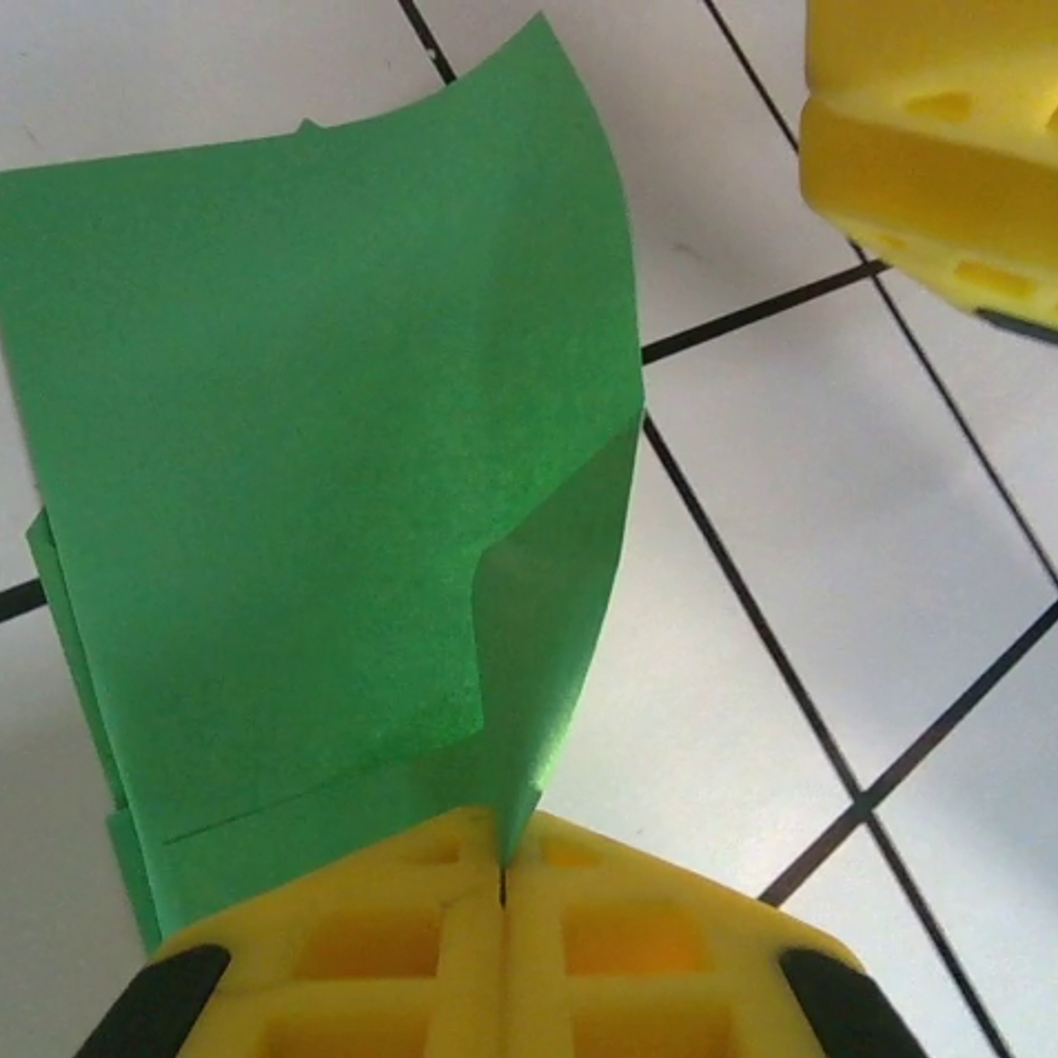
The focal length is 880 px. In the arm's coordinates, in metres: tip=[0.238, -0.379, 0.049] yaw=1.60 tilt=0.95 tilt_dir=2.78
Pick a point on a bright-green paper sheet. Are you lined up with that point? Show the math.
Bright-green paper sheet: at (329, 367)
Spot straight below the gripper: (364, 867)
Offset right in the image: about -0.013 m
Offset up in the image: about 0.075 m
Image right, in the arm's axes = (cos(yaw), sin(yaw)) = (cos(1.60), sin(1.60)) = (-0.029, 1.000)
Image up, in the arm's axes = (-sin(yaw), cos(yaw)) = (-1.000, -0.029)
Move = offset right * image right + offset up * image up = -0.013 * (-0.029, 1.000) + 0.075 * (-1.000, -0.029) = (-0.075, -0.015) m
Target = tip + move = (0.238, -0.379) + (-0.075, -0.015) = (0.163, -0.394) m
Length of the move = sqrt((-0.075)^2 + (-0.015)^2) = 0.076 m
Lined up (within 0.02 m)? 0.076 >= 0.02, so no
